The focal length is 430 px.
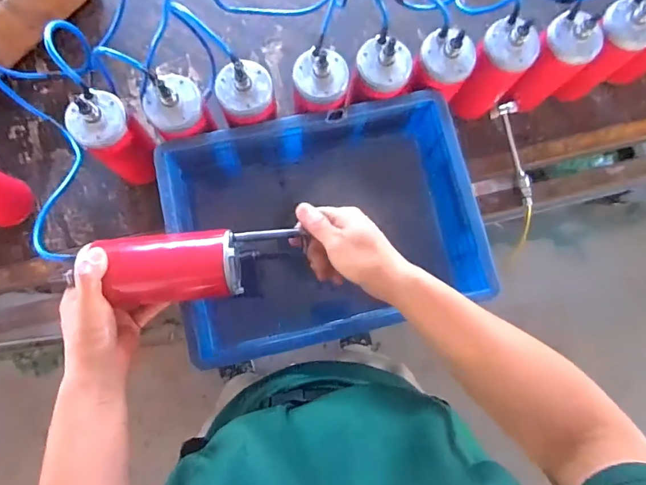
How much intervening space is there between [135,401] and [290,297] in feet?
2.888

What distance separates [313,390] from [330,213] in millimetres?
205

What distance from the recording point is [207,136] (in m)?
0.570

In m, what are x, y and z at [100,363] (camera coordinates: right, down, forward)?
(-0.229, 0.124, 0.440)

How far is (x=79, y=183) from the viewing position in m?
0.683

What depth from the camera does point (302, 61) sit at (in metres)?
0.552

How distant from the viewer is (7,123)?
696mm

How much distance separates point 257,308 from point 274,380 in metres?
0.165

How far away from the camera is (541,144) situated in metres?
0.725

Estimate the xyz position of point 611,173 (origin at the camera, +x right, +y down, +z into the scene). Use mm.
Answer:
(478, -115, 711)

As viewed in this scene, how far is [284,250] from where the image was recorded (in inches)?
27.21

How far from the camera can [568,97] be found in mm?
736

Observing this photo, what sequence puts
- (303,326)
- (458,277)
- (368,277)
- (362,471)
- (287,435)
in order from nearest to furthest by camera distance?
(362,471), (287,435), (368,277), (458,277), (303,326)

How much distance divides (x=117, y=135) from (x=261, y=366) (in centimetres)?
98.9

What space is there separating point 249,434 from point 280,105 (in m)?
0.528

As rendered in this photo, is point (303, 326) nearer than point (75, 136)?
No

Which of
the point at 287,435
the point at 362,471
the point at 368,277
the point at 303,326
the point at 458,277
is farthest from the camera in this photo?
the point at 303,326

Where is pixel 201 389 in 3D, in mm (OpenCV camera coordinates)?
(-391, 470, 1375)

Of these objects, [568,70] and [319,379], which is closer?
[319,379]

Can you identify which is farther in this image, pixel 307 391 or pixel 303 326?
pixel 303 326

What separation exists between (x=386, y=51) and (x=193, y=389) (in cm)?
119.9

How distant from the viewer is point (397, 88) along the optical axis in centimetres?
56.1

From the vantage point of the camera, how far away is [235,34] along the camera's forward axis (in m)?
0.730
